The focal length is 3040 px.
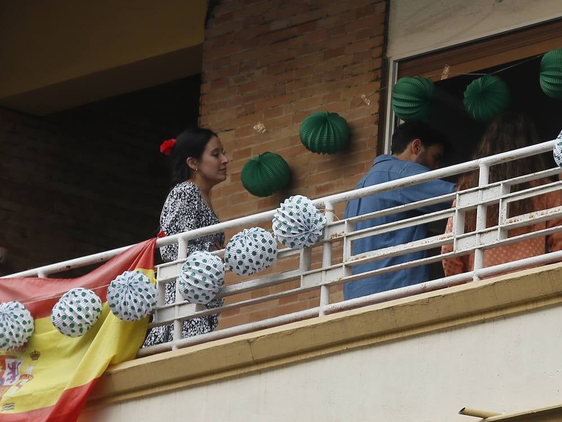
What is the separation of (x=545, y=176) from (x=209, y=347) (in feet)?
8.56

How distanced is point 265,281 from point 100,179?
1072cm

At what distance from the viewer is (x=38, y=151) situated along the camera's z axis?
25.9 m

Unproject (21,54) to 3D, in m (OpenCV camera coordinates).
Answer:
(-2.15, -1.29, 25.21)

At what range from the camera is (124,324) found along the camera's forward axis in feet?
55.0

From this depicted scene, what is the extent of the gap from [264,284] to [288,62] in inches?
236

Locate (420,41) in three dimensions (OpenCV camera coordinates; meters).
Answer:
(0.94, -1.14, 20.49)

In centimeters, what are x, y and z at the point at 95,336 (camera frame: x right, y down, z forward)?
(-103, 70, 1693)

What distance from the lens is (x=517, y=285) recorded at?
1394 cm

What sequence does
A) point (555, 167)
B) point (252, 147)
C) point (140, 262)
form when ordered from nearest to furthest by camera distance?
1. point (555, 167)
2. point (140, 262)
3. point (252, 147)

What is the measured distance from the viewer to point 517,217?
1442cm

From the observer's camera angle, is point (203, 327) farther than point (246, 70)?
No

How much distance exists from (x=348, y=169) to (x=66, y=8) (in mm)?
4896

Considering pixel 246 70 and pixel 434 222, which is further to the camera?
pixel 246 70

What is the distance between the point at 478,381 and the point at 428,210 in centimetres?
240

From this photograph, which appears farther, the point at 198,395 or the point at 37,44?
the point at 37,44

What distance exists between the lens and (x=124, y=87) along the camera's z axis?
2487 centimetres

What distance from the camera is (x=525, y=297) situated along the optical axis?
13.9m

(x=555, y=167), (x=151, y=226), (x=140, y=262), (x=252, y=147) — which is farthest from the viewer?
(x=151, y=226)

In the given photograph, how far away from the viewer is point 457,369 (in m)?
14.2

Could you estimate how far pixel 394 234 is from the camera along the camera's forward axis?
1615cm

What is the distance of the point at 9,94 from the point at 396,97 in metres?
6.01

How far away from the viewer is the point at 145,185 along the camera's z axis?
89.0ft
